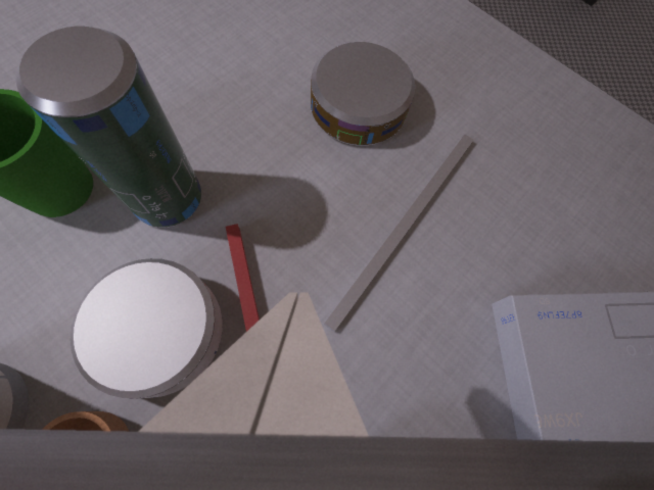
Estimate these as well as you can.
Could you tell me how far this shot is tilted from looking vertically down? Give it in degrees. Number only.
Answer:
21
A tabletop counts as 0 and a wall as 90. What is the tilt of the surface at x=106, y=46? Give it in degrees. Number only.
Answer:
0
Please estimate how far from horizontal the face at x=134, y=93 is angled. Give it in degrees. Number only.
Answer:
90
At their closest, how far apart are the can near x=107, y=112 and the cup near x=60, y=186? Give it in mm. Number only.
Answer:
27
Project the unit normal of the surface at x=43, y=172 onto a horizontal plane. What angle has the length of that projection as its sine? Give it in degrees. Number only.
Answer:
88
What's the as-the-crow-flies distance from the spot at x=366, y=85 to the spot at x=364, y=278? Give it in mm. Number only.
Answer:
153
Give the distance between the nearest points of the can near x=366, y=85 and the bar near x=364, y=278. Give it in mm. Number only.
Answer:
47
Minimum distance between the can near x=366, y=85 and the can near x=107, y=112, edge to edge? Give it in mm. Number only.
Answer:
110
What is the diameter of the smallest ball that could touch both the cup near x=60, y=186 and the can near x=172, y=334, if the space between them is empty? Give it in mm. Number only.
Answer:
72
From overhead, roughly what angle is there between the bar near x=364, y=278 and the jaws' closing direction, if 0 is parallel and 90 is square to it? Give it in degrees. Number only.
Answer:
54
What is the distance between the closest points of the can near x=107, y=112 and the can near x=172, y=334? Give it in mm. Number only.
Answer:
33
